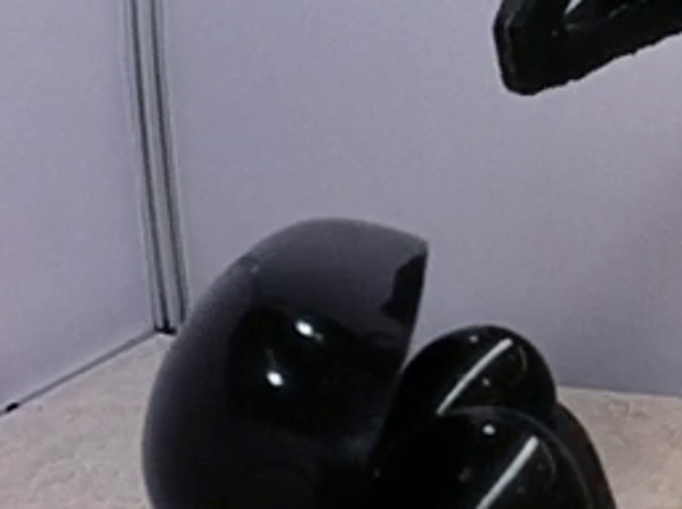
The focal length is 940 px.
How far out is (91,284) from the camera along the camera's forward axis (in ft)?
3.118

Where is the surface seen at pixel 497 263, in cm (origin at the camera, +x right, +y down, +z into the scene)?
(14.5, 0.9, 86.5)

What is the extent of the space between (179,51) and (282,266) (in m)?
0.926

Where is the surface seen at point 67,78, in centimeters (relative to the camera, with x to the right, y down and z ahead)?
(-27.3, -16.8, 89.2)

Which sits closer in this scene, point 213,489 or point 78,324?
point 213,489

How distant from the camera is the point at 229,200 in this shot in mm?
990

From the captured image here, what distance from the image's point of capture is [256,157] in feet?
3.147

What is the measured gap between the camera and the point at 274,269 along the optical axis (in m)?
0.087

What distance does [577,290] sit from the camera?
2.739ft

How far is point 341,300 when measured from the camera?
8.4 cm

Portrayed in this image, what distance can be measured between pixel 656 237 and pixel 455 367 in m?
0.748

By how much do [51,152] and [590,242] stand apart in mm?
517

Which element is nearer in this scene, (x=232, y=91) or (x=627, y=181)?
(x=627, y=181)

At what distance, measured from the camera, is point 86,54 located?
0.915 meters

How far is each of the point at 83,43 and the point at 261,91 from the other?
0.619 feet

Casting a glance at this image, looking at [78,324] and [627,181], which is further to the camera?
[78,324]

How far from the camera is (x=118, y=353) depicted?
92.2 cm

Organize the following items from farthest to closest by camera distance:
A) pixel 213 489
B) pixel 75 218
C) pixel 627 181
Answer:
pixel 75 218 → pixel 627 181 → pixel 213 489

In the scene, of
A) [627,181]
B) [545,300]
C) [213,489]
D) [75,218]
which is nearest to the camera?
[213,489]

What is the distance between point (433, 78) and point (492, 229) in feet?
0.490

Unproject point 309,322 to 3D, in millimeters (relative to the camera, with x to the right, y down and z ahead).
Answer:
(-3, 6, 82)

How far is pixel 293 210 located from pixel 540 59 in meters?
0.789

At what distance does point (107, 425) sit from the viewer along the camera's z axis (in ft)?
2.522
